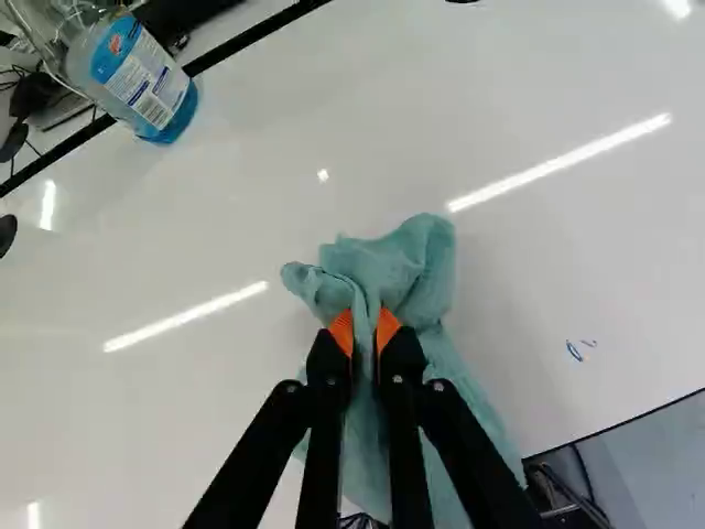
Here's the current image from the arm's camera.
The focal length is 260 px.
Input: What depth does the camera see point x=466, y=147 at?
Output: 27.4cm
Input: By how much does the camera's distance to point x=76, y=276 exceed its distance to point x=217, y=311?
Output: 5.2cm
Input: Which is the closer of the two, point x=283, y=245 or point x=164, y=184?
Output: Point x=283, y=245
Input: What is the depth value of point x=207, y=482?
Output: 23.4cm
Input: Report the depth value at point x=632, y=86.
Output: 25.3cm
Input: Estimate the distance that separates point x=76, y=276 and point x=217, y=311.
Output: 22.6cm
